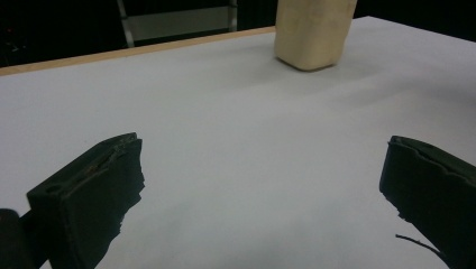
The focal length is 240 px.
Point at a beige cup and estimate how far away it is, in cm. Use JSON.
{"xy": [312, 20], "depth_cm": 30.1}
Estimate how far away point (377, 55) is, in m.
0.406
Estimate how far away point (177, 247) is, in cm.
14.8
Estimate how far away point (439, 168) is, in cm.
6.9
